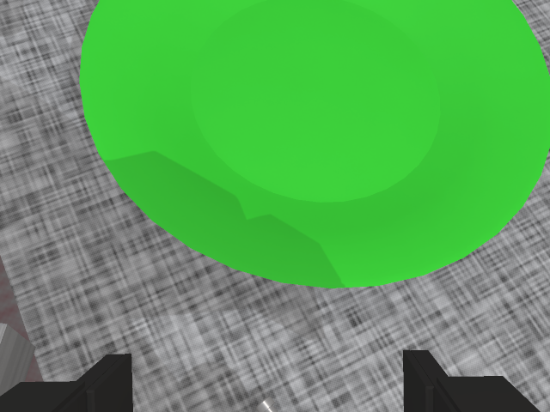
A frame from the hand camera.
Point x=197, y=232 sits 8.2 in from the camera.
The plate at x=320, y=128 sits 9.8 in from the camera.
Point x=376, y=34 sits 10.7 in from the camera.
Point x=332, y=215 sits 9.0 in from the camera.
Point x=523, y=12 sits 11.5 in from the camera.
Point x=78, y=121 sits 9.7 in from the camera.
